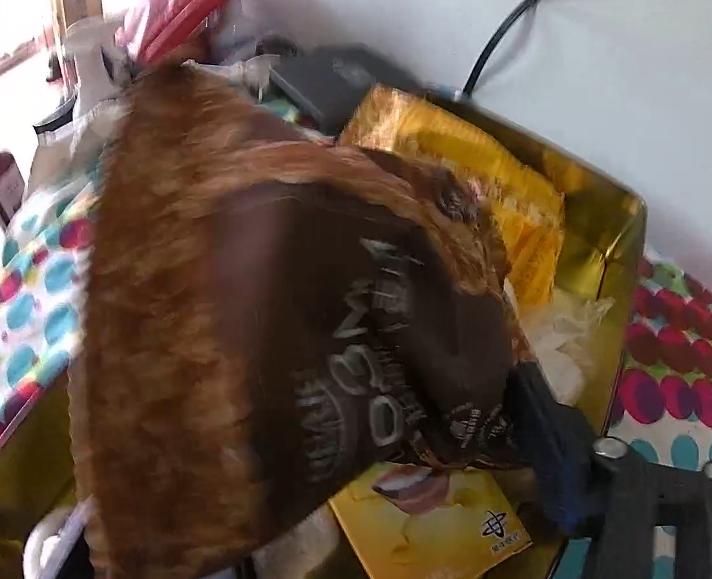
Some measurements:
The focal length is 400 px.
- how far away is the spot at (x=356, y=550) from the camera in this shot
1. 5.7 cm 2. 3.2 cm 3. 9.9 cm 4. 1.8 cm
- 3
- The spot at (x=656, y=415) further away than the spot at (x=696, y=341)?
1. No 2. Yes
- 1
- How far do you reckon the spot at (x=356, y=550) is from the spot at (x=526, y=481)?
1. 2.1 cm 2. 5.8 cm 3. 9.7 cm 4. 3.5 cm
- 2
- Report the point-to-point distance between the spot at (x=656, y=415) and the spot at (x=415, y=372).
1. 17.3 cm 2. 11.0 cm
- 1
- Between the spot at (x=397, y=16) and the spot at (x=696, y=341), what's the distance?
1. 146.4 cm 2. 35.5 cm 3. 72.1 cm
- 2
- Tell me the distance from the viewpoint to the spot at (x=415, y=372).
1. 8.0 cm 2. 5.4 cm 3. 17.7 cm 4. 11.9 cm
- 1
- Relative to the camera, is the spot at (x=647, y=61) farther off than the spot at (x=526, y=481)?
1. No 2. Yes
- 2
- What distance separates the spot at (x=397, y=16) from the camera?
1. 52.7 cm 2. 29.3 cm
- 2
